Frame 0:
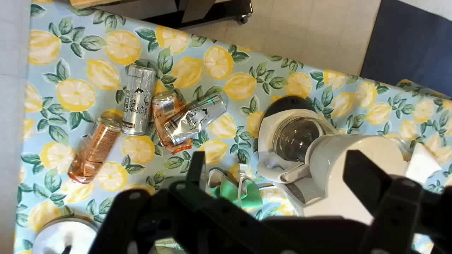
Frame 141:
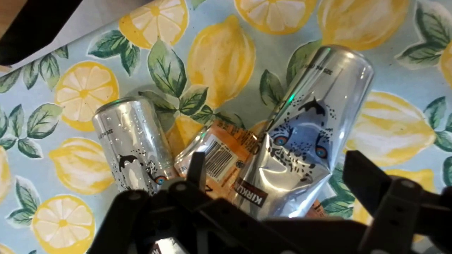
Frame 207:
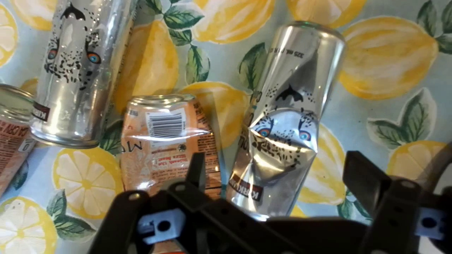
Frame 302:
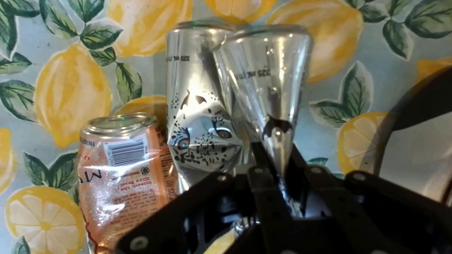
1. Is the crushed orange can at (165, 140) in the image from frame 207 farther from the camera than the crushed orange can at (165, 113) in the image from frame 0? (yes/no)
No.
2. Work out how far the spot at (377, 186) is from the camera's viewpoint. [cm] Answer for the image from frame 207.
12.6 cm.
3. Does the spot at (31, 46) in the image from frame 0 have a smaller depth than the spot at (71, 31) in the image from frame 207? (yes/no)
No.
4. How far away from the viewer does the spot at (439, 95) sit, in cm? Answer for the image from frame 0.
85.2 cm.
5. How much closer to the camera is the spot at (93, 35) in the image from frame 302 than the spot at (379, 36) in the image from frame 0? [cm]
143.8 cm.
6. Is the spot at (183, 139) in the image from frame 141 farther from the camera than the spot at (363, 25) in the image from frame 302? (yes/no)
Yes.
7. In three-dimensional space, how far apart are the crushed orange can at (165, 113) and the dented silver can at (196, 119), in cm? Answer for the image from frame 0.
7.4 cm.
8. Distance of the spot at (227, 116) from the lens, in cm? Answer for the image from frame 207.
24.4 cm.
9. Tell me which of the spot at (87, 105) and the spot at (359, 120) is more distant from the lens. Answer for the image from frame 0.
The spot at (359, 120).
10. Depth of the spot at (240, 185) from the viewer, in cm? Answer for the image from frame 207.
20.0 cm.
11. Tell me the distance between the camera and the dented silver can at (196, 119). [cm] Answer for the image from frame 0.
59.7 cm.
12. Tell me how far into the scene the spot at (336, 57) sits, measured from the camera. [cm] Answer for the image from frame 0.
164.8 cm.
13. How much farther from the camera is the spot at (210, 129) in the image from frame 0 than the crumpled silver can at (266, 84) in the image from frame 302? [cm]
53.4 cm.
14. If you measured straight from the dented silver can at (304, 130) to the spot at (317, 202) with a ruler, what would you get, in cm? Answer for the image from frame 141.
8.5 cm.
